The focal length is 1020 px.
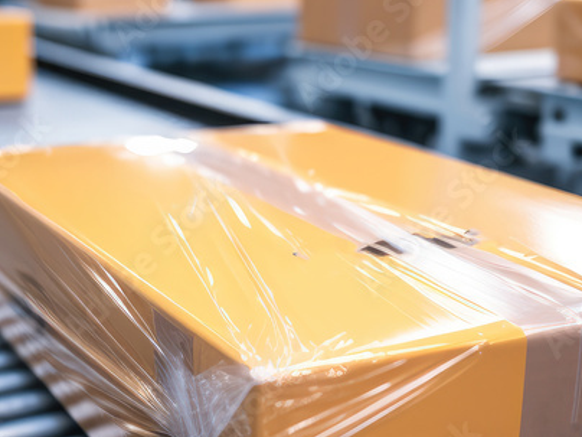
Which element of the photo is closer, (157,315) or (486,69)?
(157,315)

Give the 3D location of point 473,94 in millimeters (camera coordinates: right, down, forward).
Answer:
(680, -461, 3836)

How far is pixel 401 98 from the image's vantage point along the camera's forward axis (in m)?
4.23

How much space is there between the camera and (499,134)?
3855mm

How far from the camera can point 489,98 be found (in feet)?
12.5

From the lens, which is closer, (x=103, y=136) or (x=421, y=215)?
(x=421, y=215)

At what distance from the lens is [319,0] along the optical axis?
15.1ft

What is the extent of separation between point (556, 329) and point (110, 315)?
522 mm

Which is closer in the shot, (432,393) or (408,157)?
(432,393)

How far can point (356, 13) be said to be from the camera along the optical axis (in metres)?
4.39

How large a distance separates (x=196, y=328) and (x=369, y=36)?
11.5 ft

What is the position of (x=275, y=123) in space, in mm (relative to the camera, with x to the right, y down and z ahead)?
(-46, -286, 3092)

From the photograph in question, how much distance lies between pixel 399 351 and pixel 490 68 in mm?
3204

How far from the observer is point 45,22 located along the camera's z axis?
728 centimetres

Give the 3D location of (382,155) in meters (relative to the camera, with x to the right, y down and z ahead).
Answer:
(0.17, -0.12, 1.88)

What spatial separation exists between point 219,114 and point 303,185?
6.36 ft

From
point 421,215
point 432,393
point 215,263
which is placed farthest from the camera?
point 421,215

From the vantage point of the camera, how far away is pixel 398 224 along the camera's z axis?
142cm

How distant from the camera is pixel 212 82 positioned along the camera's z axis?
8.71m

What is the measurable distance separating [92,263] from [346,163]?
26.1 inches

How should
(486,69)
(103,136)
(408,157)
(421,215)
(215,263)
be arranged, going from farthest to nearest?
(486,69) > (103,136) > (408,157) > (421,215) > (215,263)

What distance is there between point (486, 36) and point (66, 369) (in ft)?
10.2

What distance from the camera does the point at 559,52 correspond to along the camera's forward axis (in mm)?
3293
